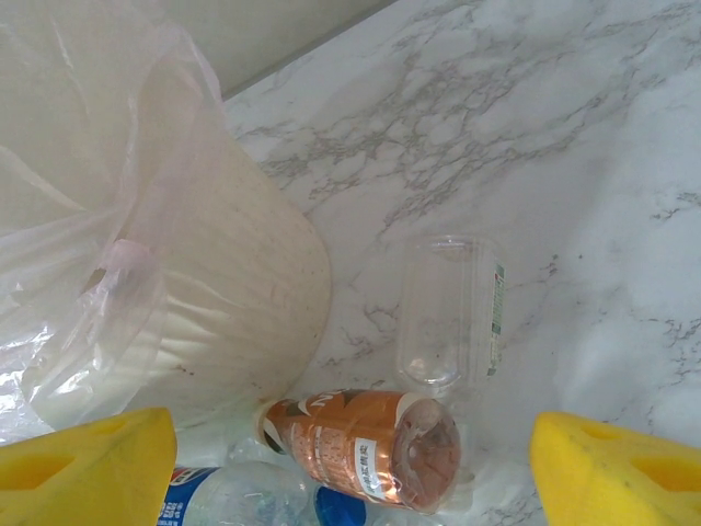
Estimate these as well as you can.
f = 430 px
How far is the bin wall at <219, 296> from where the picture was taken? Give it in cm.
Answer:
24.2 cm.
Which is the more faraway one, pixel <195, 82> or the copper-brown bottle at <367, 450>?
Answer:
The copper-brown bottle at <367, 450>.
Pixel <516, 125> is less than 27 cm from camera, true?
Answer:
No.
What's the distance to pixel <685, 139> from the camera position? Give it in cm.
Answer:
29.1 cm.
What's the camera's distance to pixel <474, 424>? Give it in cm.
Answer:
28.2 cm.
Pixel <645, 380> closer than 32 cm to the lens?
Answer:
Yes.
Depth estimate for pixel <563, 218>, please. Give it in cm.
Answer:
30.7 cm.
